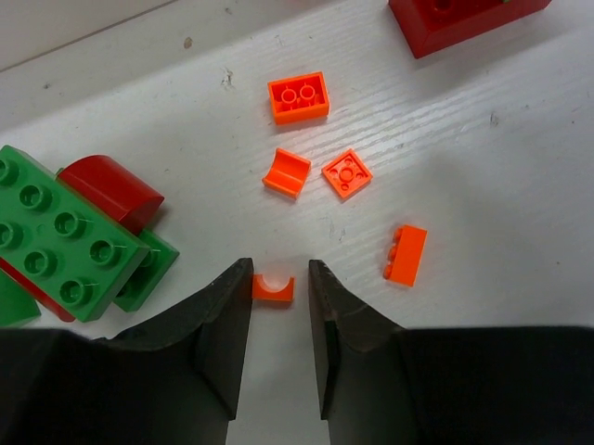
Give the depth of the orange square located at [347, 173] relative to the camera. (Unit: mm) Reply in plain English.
Along the camera's viewing axis, the orange square located at [347, 173] is 156 mm out.

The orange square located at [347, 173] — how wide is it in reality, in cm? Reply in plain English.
Side to side, the width of the orange square located at [347, 173] is about 1.6 cm.

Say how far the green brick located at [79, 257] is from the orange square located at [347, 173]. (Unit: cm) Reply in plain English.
The estimated distance from the orange square located at [347, 173] to the green brick located at [79, 257] is 10.6 cm.

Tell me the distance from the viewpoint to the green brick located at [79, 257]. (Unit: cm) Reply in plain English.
In camera coordinates, the green brick located at [79, 257] has a depth of 12.0 cm.

